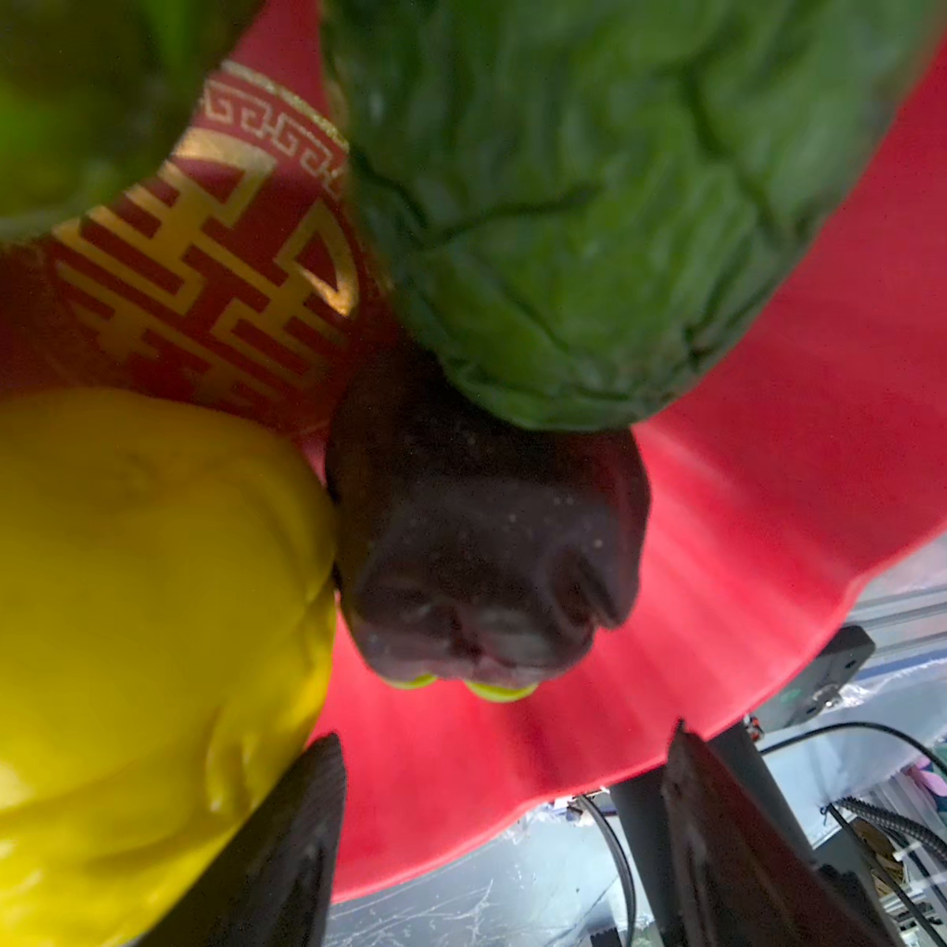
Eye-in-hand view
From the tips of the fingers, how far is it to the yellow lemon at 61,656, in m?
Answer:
0.067 m
